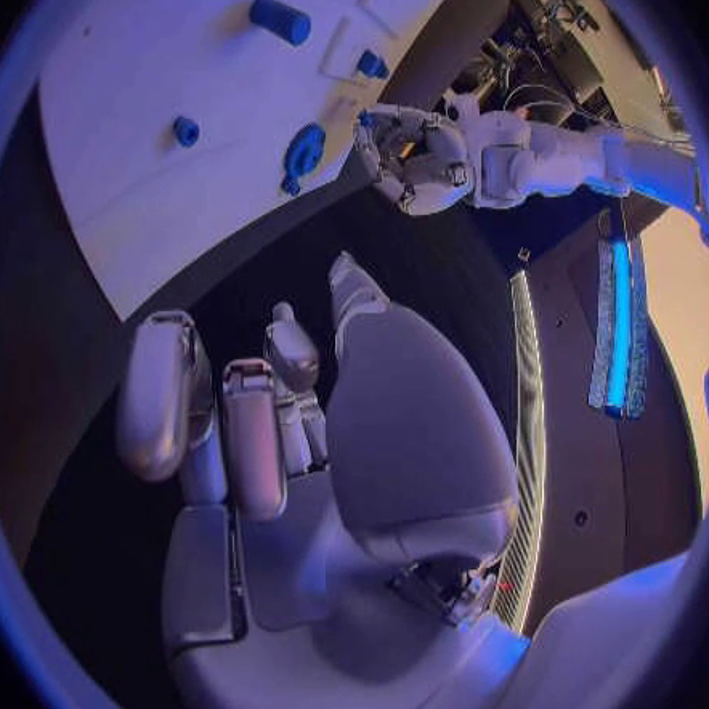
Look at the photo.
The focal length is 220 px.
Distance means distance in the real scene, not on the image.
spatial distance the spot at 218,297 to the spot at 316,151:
21 centimetres
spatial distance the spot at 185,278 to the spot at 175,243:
7 centimetres
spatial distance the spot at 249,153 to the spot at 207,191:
5 centimetres
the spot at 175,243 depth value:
14 centimetres
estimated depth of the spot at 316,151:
21 centimetres
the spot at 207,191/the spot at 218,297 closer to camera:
the spot at 207,191
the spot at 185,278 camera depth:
20 centimetres
